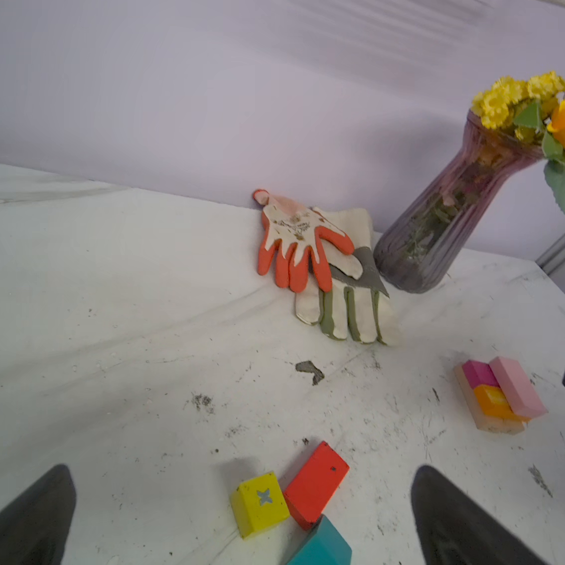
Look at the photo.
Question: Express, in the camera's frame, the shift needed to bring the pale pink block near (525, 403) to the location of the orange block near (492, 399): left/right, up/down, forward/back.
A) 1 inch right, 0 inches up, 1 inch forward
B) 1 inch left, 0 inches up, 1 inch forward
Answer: B

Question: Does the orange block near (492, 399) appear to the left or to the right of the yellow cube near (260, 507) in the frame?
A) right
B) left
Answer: A

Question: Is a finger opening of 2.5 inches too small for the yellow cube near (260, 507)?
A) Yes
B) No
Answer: B

